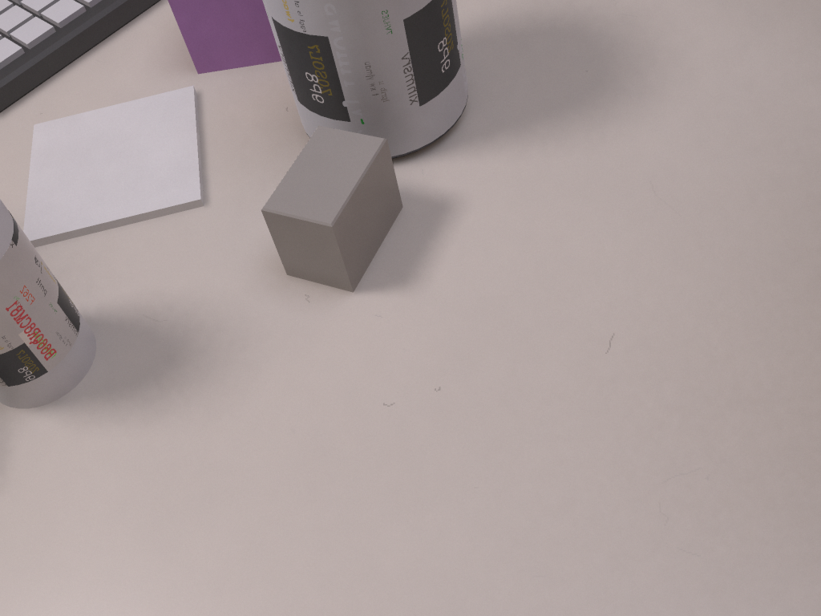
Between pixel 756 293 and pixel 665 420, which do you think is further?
pixel 756 293

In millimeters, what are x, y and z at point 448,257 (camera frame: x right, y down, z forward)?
(14, -19, 368)

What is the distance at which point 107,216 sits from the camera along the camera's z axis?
40.5cm

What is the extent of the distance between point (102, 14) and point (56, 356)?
217mm

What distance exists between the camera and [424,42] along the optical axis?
1.199 feet

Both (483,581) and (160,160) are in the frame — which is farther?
(160,160)

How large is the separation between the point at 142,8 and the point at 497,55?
0.192 m

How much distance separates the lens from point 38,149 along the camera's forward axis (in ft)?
1.441

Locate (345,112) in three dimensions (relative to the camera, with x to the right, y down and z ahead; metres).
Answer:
(-0.026, -0.077, 0.382)

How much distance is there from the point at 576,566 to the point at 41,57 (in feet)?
1.158

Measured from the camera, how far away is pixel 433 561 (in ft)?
0.966

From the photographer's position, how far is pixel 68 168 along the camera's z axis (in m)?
0.428

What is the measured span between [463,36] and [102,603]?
28.9 centimetres

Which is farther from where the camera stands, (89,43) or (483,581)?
(89,43)

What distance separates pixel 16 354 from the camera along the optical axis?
33.1 cm

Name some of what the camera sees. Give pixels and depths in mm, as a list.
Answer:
- block (334, 208): 339 mm

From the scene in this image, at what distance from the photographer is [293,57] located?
1.223ft

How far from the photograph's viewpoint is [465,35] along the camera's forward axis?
0.448m
